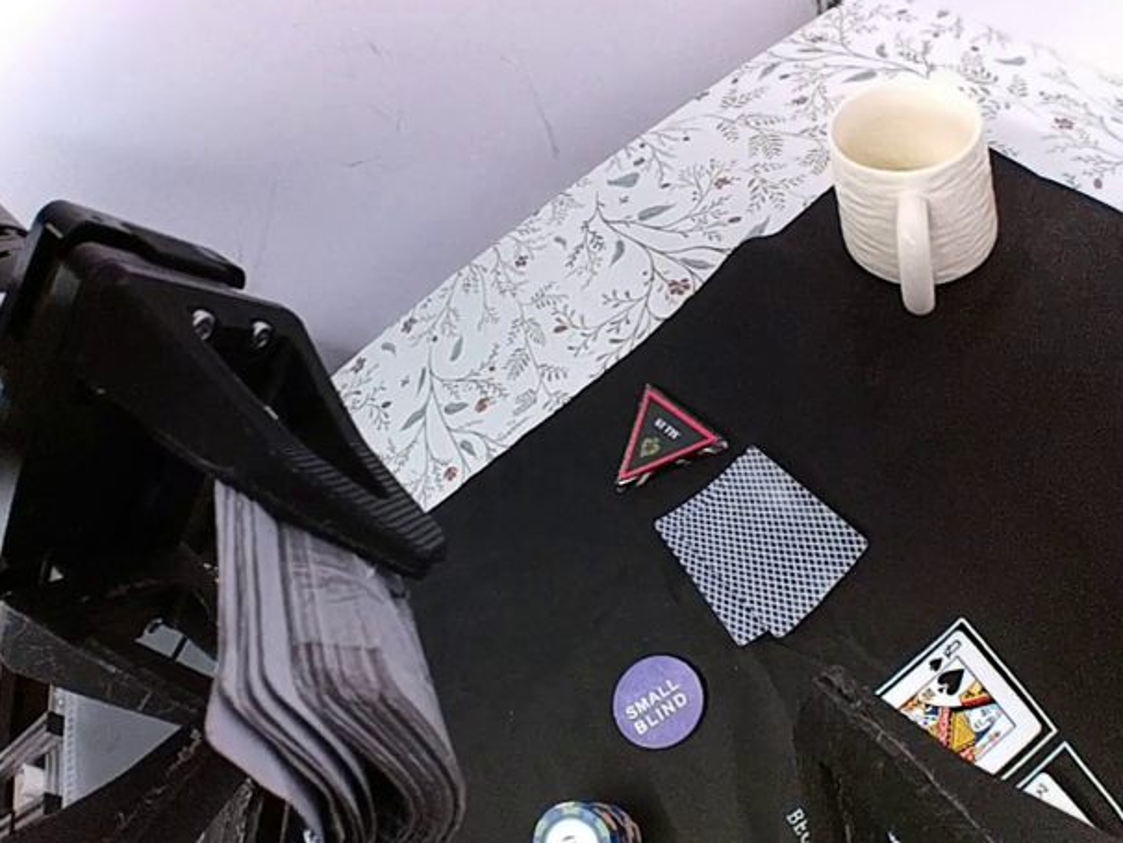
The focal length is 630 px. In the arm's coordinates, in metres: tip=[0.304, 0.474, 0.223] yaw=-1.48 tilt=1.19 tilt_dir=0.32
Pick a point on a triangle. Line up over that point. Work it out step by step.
Triangle: pixel (668, 436)
Where the gripper would land: (541, 718)
Offset right in the image ~ -0.027 m, ignoring height (the point only appears right of the landing spot because of the viewpoint)
Offset up in the image ~ 0.187 m
Image right, in the arm's axes = (cos(yaw), sin(yaw)) = (cos(-1.48), sin(-1.48)) = (0.091, -0.996)
Image up, in the arm's axes = (-sin(yaw), cos(yaw)) = (0.996, 0.091)
Move = offset right * image right + offset up * image up = -0.027 * (0.091, -0.996) + 0.187 * (0.996, 0.091) = (0.184, 0.044) m
Target = tip + move = (0.304, 0.474) + (0.184, 0.044) = (0.488, 0.518) m
Length of the move = sqrt(0.184**2 + 0.044**2) = 0.189 m
Already lined up (within 0.02 m)? 0.189 >= 0.02, so no
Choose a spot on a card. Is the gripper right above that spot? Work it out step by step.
Card: pixel (957, 690)
Where the gripper would land: (541, 718)
Offset right in the image ~ 0.085 m
Offset up in the image ~ 0.013 m
Image right, in the arm's axes = (cos(yaw), sin(yaw)) = (cos(-1.48), sin(-1.48)) = (0.091, -0.996)
Image up, in the arm's axes = (-sin(yaw), cos(yaw)) = (0.996, 0.091)
Move = offset right * image right + offset up * image up = 0.085 * (0.091, -0.996) + 0.013 * (0.996, 0.091) = (0.021, -0.083) m
Target = tip + move = (0.304, 0.474) + (0.021, -0.083) = (0.325, 0.391) m
Length of the move = sqrt(0.021**2 + (-0.083)**2) = 0.086 m
Lined up (within 0.02 m)? 0.086 >= 0.02, so no
